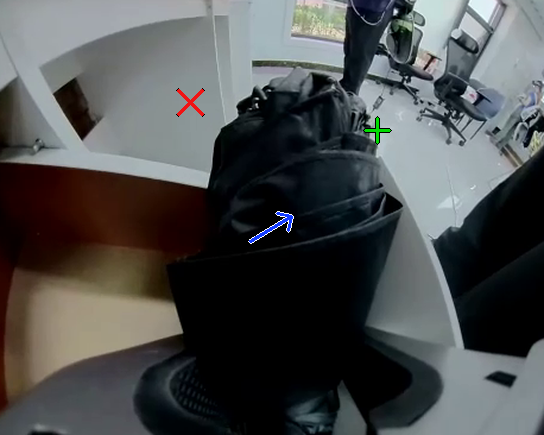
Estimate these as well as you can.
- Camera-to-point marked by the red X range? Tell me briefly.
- 20 inches, roughly.
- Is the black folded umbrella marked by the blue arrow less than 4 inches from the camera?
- yes
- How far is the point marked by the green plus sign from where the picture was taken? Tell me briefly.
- Depth: 53 inches.
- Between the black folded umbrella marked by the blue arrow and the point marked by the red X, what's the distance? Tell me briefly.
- ~25 inches
